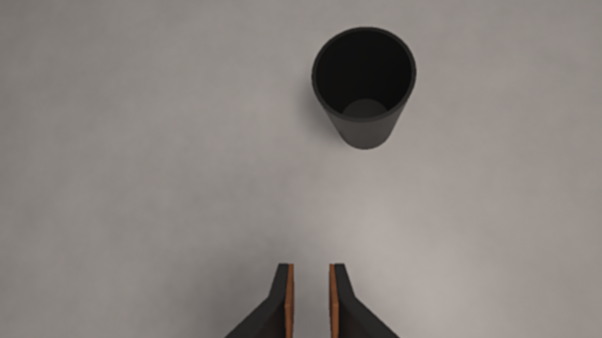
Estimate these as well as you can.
depth reading for the cup at pixel (363, 83): 37 centimetres
point (467, 89) distance from lens: 39 centimetres
point (600, 158) to the cup at pixel (363, 83) dist: 20 centimetres
depth of point (496, 255): 35 centimetres
point (10, 319) distance from viewpoint: 40 centimetres
